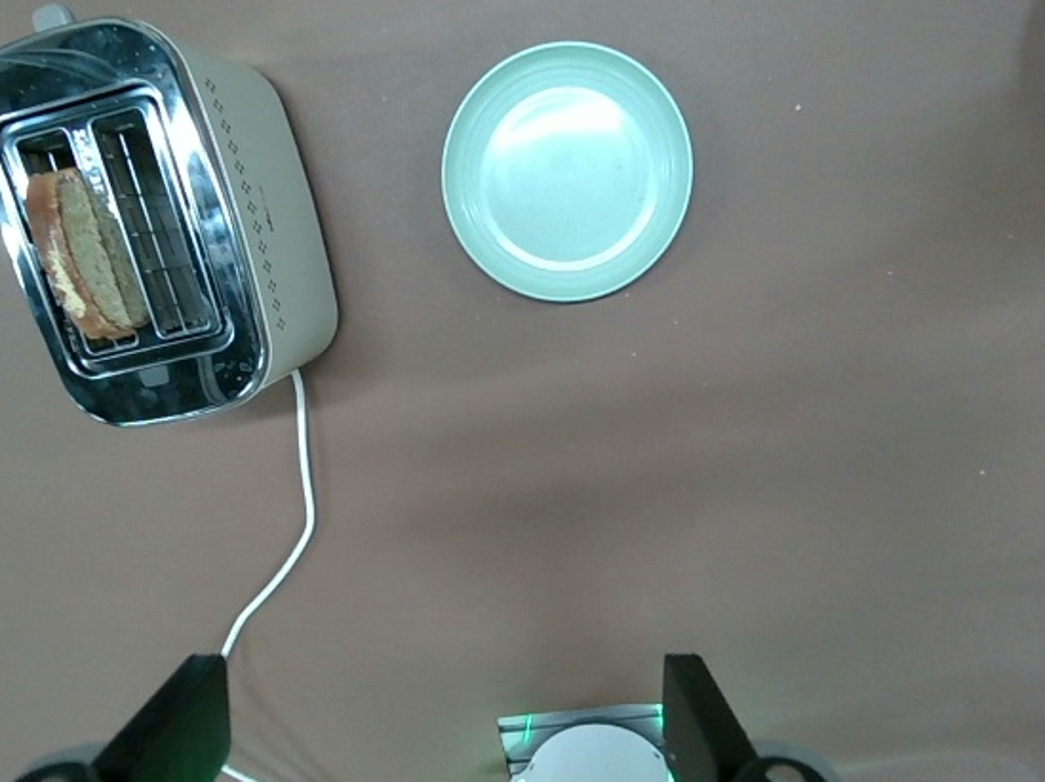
**Question:** Would the toaster get closer to the centre if the camera's view shifted left?
**Answer:** yes

**Question:** Which way should the toaster slide to reach the farther side edge of the photo, left or right?
**Answer:** right

